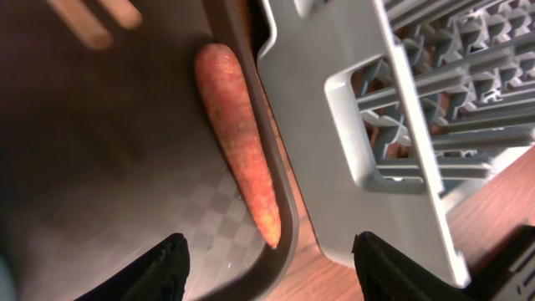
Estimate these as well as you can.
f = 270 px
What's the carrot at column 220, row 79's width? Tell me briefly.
Best guess: 2.2 cm.
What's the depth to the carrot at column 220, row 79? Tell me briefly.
Estimated at 15.1 cm.
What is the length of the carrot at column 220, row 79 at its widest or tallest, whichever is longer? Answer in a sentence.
I'd say 12.9 cm.
